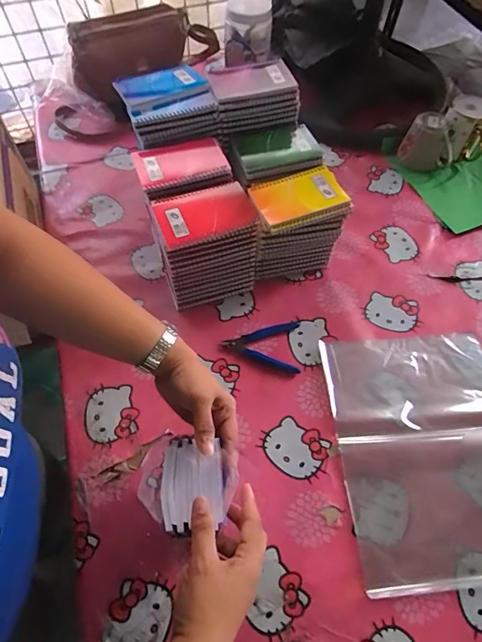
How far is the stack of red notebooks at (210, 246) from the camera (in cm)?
63.0
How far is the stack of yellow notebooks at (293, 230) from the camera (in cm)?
66.1
